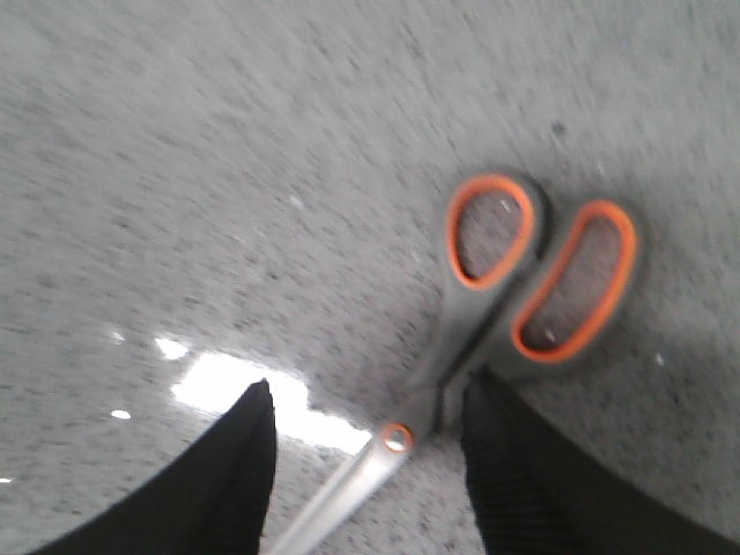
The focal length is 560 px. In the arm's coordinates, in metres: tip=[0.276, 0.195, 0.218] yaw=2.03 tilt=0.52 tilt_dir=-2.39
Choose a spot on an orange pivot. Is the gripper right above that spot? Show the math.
Orange pivot: pixel (396, 437)
Where the gripper would land: (417, 383)
Error right in the picture ~ -0.008 m
Error up in the picture ~ -0.019 m
Picture right, in the arm's axes = (cos(yaw), sin(yaw)) = (cos(2.03), sin(2.03)) = (-0.443, 0.896)
Picture up, in the arm's axes = (-sin(yaw), cos(yaw)) = (-0.896, -0.443)
Move = error right * picture right + error up * picture up = -0.008 * (-0.443, 0.896) + (-0.019) * (-0.896, -0.443) = (0.021, 0.001) m
Target = tip + move = (0.276, 0.195) + (0.021, 0.001) = (0.297, 0.196) m
Length of the move = sqrt(0.021**2 + 0.001**2) = 0.021 m
Lined up (within 0.02 m)? 0.021 >= 0.02, so no
